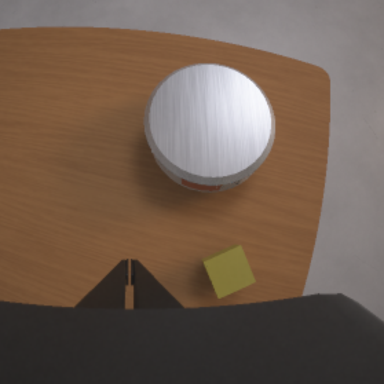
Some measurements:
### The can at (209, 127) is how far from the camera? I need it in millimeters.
175 mm

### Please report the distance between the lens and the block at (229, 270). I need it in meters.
0.172 m

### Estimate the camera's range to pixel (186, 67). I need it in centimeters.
18.1 cm

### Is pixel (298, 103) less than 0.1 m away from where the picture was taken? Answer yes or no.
no

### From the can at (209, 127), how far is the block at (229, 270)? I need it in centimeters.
8.7 cm

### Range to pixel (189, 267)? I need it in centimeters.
19.6 cm

